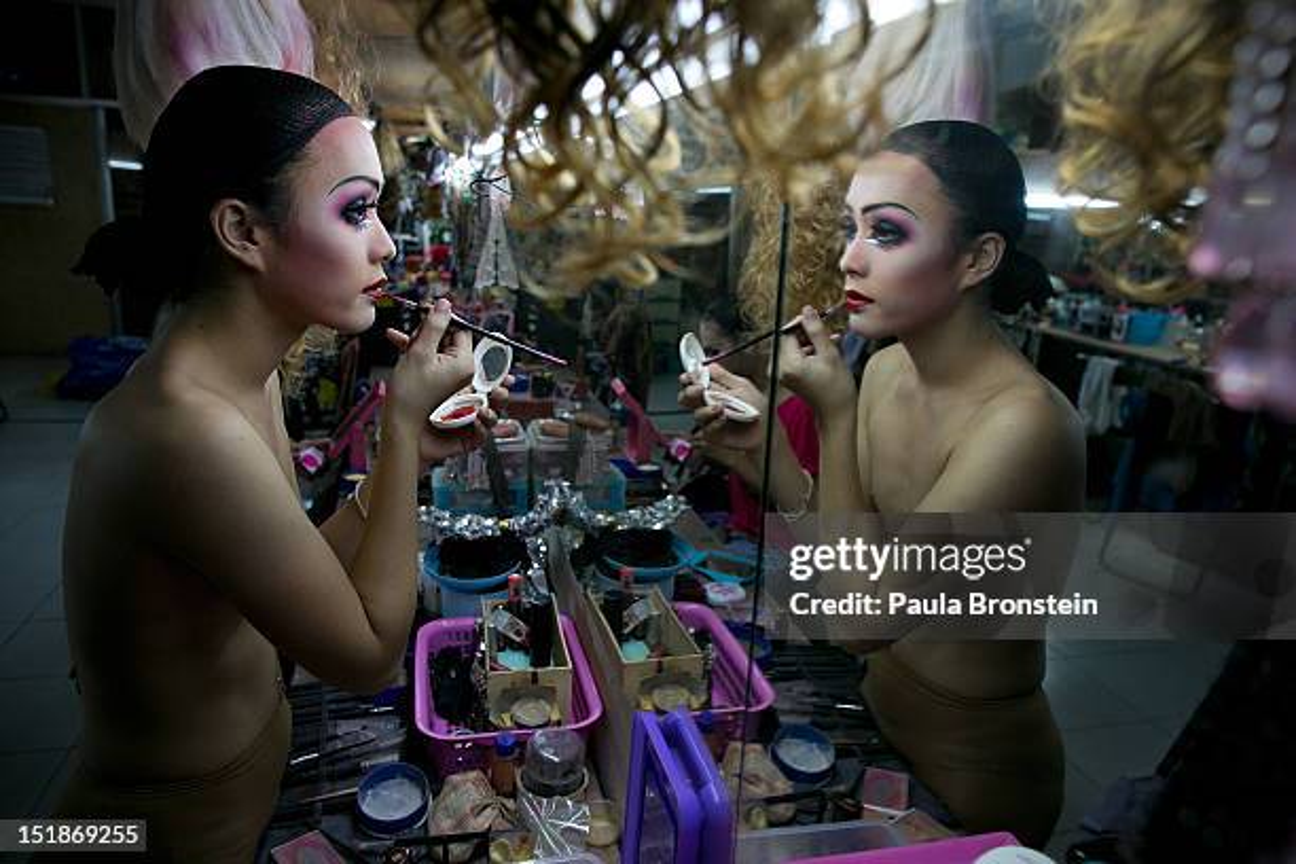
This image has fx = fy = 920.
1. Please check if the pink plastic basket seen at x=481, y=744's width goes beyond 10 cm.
yes
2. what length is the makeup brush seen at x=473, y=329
18 cm
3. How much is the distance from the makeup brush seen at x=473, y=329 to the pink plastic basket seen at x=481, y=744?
40 cm
